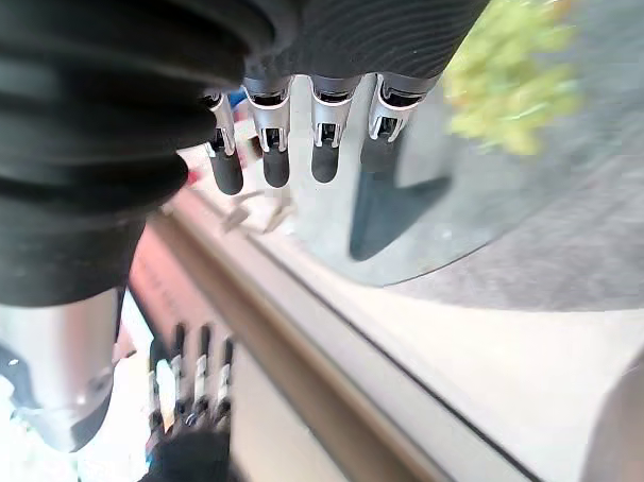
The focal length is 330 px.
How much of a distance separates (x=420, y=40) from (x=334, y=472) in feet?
4.711

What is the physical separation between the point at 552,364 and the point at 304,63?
46.87 inches

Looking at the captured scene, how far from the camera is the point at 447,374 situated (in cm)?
138.4

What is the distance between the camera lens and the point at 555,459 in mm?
1133

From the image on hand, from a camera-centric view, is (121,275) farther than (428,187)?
No

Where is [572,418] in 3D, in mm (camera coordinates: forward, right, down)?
(1019, 734, 526)

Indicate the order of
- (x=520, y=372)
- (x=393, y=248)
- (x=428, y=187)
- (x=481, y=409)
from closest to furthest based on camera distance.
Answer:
(x=428, y=187) < (x=393, y=248) < (x=520, y=372) < (x=481, y=409)

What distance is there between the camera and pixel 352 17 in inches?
2.51

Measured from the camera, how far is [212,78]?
5.5cm

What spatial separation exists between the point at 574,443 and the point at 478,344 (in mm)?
374

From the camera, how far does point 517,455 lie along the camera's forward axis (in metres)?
1.265

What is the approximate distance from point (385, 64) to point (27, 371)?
0.131 metres

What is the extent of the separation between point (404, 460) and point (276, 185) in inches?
55.16

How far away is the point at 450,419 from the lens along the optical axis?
1355mm

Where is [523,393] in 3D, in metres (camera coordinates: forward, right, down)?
(1.125, 0.652, 0.498)

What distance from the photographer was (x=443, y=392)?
1.448m

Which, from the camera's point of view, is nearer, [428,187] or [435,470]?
[428,187]

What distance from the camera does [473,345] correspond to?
1203mm

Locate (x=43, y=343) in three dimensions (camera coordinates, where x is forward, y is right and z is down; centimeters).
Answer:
(8.6, -7.6, 2.8)

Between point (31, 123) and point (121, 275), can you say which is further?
point (121, 275)

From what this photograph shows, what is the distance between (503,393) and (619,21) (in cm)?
119.9

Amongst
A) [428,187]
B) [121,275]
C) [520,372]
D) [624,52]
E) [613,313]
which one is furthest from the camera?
[520,372]

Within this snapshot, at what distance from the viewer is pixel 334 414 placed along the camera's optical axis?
1375 mm
